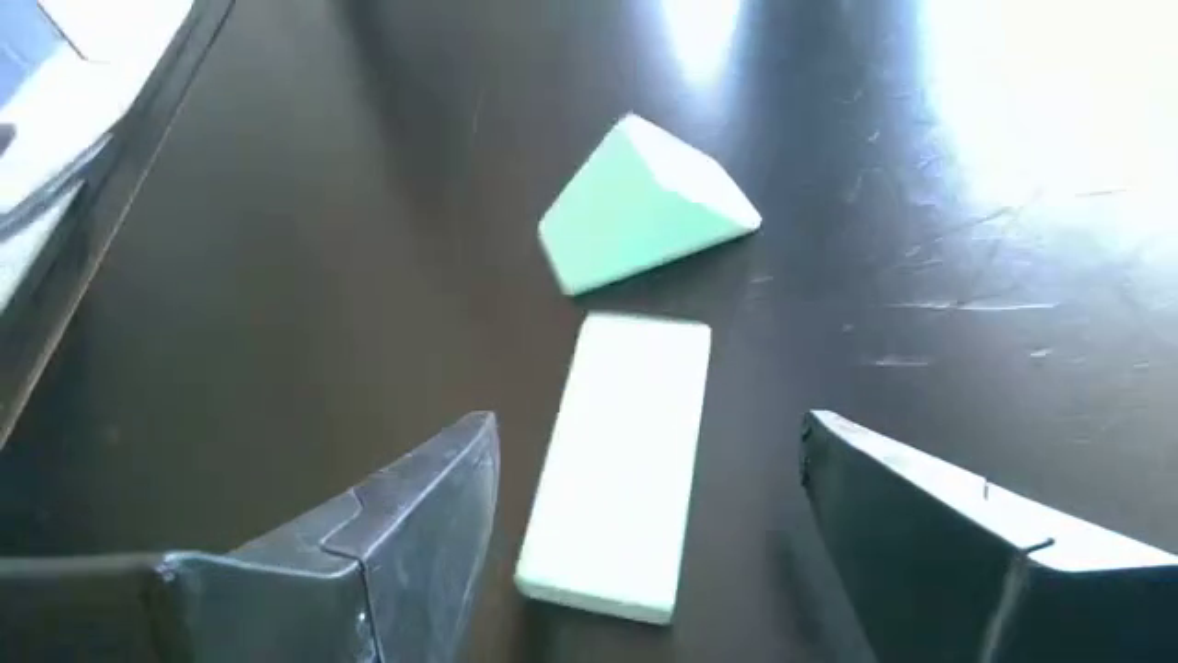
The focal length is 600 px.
[request] I'd like to know the width of the mint triangle block.
a. 1.6in
b. 2.6in
c. 7.2in
d. 4.3in
[reply] a
[request] What's the 3D distance the mint bar near (619, 459) to the mint triangle block near (643, 203)?
a. 1.2in
b. 2.7in
c. 4.1in
d. 1.8in
[reply] b
[request] Depth of the mint bar from the viewer?
a. 0.8in
b. 1.5in
c. 2.7in
d. 4.8in
[reply] d
[request] The length of the mint triangle block is what?
a. 2.3in
b. 10.0in
c. 21.1in
d. 4.8in
[reply] a
